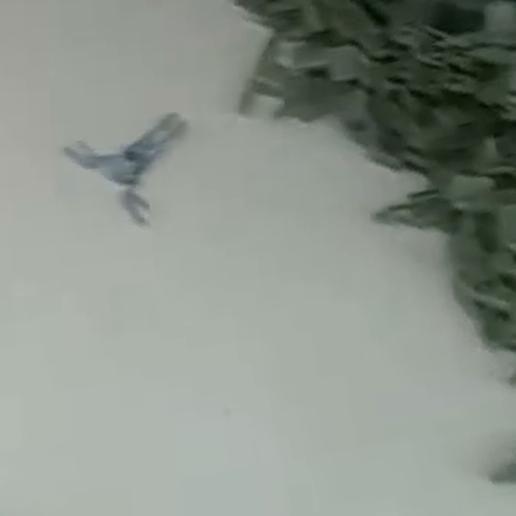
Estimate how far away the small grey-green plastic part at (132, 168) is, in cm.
63.5
